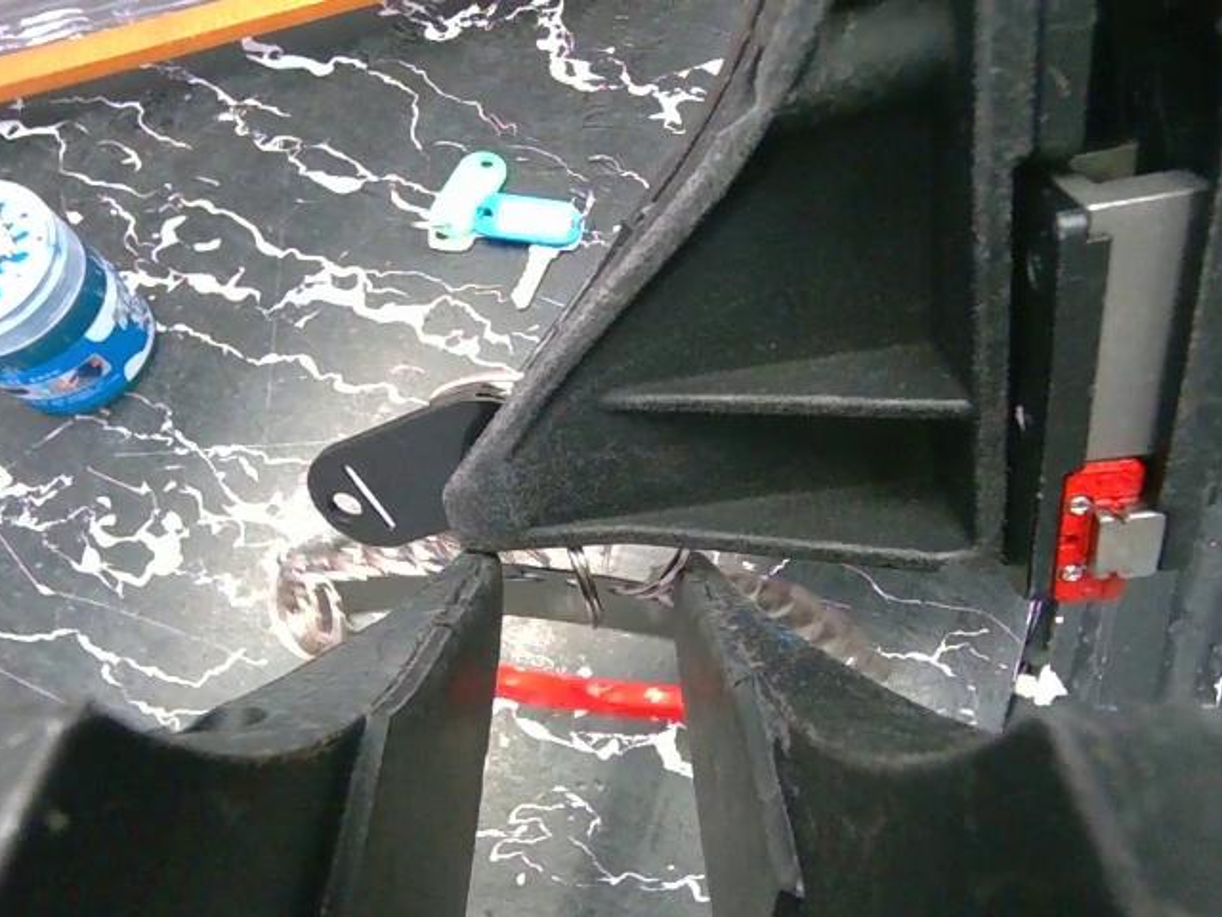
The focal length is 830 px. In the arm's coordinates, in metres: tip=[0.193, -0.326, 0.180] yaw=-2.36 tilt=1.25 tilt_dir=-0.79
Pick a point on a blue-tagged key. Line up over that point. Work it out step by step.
Blue-tagged key: at (537, 220)
Where the gripper would land: (584, 564)
Offset right in the picture ≈ -0.025 m
Offset up in the picture ≈ 0.194 m
Picture right, in the arm's axes = (cos(yaw), sin(yaw)) = (cos(-2.36), sin(-2.36)) = (-0.710, -0.704)
Picture up, in the arm's axes = (-sin(yaw), cos(yaw)) = (0.704, -0.710)
Move = offset right × picture right + offset up × picture up = -0.025 × (-0.710, -0.704) + 0.194 × (0.704, -0.710) = (0.154, -0.120) m
Target = tip + move = (0.193, -0.326) + (0.154, -0.120) = (0.347, -0.446) m
Distance to move = √(0.154² + (-0.120)²) = 0.195 m
Lined up before moving (within 0.02 m)? 0.195 ≥ 0.02, so no
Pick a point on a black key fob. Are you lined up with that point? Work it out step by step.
Black key fob: at (379, 476)
Where the gripper would land: (584, 564)
Offset right in the picture ≈ -0.034 m
Offset up in the picture ≈ 0.011 m
Picture right, in the arm's axes = (cos(yaw), sin(yaw)) = (cos(-2.36), sin(-2.36)) = (-0.710, -0.704)
Picture up, in the arm's axes = (-sin(yaw), cos(yaw)) = (0.704, -0.710)
Move = offset right × picture right + offset up × picture up = -0.034 × (-0.710, -0.704) + 0.011 × (0.704, -0.710) = (0.032, 0.016) m
Target = tip + move = (0.193, -0.326) + (0.032, 0.016) = (0.225, -0.310) m
Distance to move = √(0.032² + 0.016²) = 0.036 m
Lined up (within 0.02 m)? 0.036 ≥ 0.02, so no
